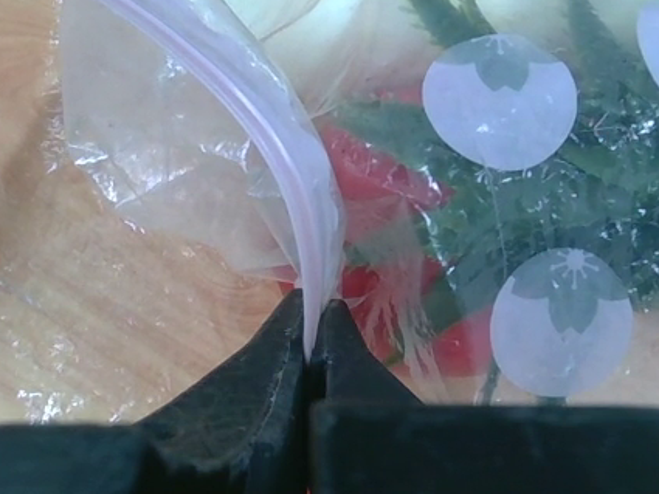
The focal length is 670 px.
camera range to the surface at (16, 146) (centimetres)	20.6
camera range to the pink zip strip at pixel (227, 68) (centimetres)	13.0
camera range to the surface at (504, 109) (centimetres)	14.1
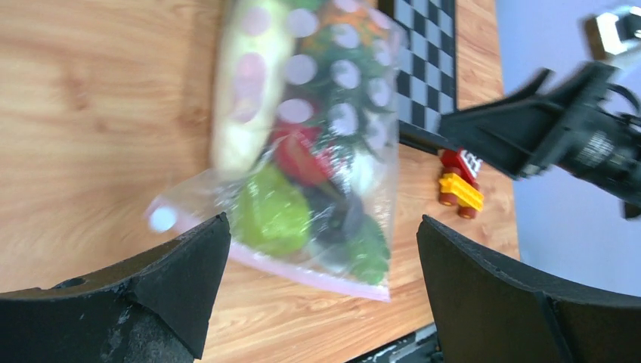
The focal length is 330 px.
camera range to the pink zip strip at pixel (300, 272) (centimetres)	29.3
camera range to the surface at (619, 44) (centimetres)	26.3
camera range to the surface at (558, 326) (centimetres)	6.1
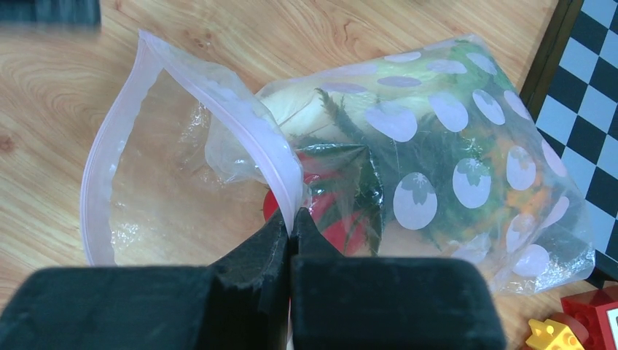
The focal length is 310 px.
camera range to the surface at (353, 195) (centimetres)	14.7
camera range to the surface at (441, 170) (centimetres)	15.6
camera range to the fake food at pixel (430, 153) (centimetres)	15.5
